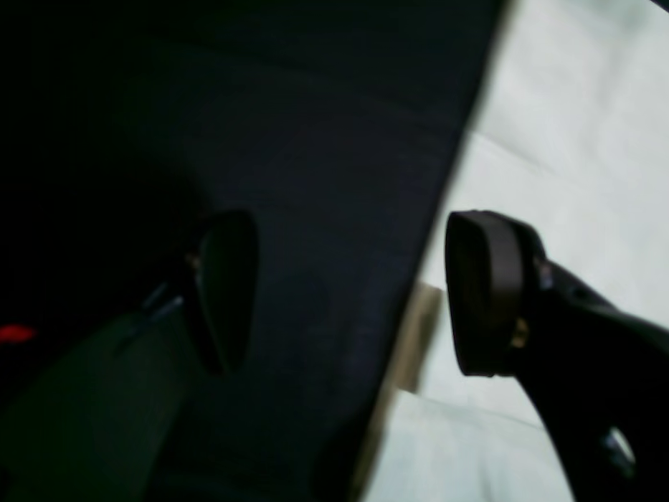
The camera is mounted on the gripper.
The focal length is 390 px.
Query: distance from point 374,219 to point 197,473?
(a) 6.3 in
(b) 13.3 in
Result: (a) 6.3 in
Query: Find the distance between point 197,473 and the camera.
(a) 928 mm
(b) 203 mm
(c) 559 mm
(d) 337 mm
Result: (b) 203 mm
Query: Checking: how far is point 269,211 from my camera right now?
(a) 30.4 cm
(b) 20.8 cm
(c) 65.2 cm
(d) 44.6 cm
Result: (b) 20.8 cm
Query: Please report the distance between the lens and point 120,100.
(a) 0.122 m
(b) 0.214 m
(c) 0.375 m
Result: (b) 0.214 m
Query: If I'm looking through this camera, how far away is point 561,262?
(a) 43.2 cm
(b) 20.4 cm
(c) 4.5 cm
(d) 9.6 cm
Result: (b) 20.4 cm
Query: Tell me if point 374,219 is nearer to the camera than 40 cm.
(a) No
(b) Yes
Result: (b) Yes
